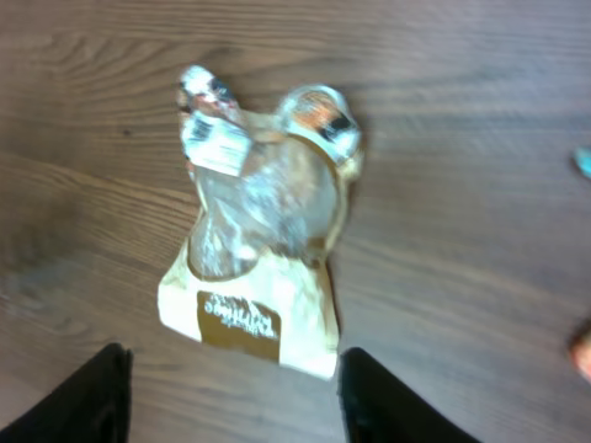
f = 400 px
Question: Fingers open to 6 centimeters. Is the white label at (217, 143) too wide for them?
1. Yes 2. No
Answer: 2

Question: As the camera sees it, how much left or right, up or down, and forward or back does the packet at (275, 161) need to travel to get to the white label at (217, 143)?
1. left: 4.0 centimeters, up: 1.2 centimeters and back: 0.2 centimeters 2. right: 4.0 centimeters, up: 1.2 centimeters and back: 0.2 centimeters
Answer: 1

